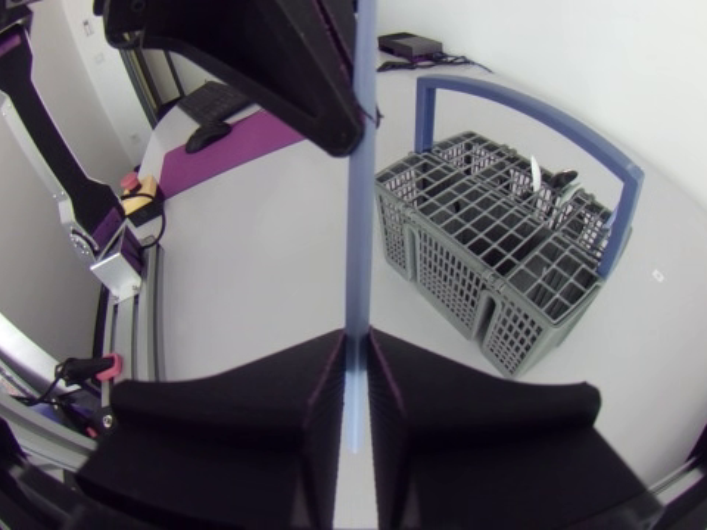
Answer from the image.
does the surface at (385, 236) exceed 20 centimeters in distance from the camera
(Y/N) Y
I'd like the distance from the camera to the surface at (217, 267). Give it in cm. 44.5 centimeters
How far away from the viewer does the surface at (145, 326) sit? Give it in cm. 34.8 centimeters
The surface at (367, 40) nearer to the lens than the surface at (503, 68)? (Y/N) Y
